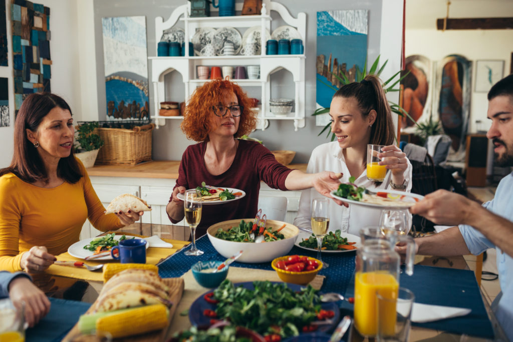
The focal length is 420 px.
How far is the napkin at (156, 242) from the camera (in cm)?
169.4
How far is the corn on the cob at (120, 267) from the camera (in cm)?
122.2
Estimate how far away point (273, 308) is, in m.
1.023
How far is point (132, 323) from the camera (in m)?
0.937
